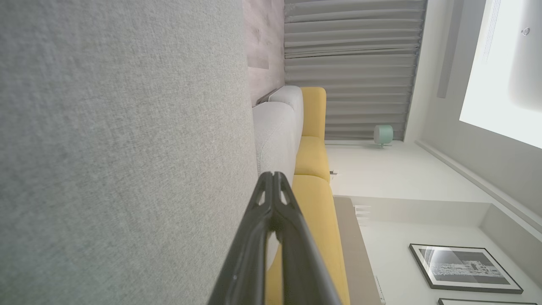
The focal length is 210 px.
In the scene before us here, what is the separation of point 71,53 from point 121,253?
0.108m

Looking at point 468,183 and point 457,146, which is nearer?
point 468,183

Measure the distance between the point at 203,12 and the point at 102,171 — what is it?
0.579 ft

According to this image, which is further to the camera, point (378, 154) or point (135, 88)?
point (378, 154)

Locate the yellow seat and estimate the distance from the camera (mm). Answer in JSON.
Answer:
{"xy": [313, 161], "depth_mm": 2045}

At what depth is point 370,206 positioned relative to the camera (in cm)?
202.8

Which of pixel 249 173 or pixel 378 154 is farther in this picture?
pixel 378 154

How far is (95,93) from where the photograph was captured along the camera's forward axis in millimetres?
102

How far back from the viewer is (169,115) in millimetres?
153

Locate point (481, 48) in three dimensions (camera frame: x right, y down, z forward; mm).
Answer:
(2405, -1306, 2215)

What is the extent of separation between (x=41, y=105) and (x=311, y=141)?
264.5cm

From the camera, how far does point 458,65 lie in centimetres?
260.2

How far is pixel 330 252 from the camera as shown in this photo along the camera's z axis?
103.5 centimetres

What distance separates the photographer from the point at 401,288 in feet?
4.502

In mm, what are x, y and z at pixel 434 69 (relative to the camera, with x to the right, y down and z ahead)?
(2462, -1410, 3030)

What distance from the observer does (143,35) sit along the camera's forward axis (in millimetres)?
127

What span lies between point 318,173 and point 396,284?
0.984 m

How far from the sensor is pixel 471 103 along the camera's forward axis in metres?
2.418
